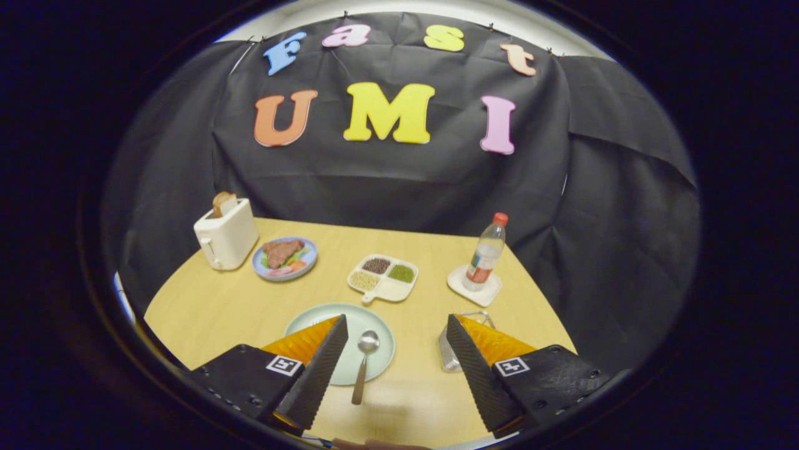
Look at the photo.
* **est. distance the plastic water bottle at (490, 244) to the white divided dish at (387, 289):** 26cm
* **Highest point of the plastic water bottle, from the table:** 23cm
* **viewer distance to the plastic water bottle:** 41cm
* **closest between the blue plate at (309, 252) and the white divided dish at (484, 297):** the white divided dish
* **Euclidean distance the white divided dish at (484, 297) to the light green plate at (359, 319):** 30cm
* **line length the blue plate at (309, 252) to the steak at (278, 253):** 10cm
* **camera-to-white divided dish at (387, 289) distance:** 46cm
